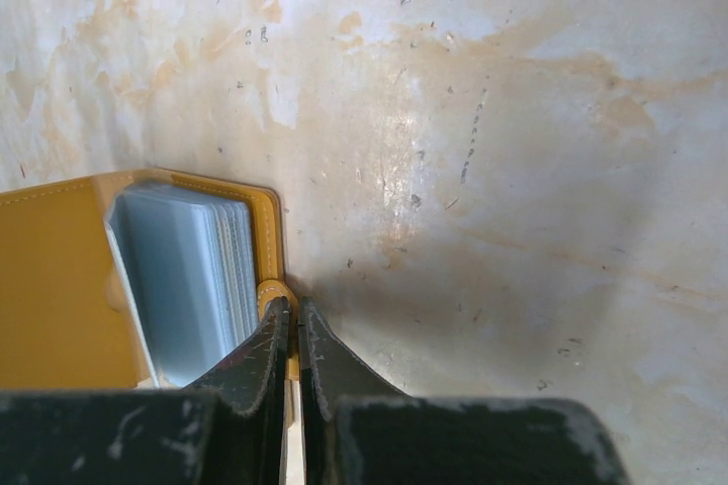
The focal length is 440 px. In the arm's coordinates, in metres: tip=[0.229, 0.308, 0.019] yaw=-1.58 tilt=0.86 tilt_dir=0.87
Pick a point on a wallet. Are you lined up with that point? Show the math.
Wallet: pixel (26, 270)
Spot straight below the gripper: (308, 299)
Gap right in the image ≈ -0.084 m
Gap up in the image ≈ 0.006 m
Image right, in the arm's axes = (cos(yaw), sin(yaw)) = (cos(-1.58), sin(-1.58)) = (-0.009, -1.000)
Image up, in the arm's axes = (-sin(yaw), cos(yaw)) = (1.000, -0.009)
Move = gap right × image right + gap up × image up = -0.084 × (-0.009, -1.000) + 0.006 × (1.000, -0.009) = (0.007, 0.084) m
Goal = tip + move = (0.229, 0.308) + (0.007, 0.084) = (0.236, 0.392) m
Distance to move = √(0.007² + 0.084²) = 0.084 m
Lined up (within 0.02 m)? 0.084 ≥ 0.02, so no
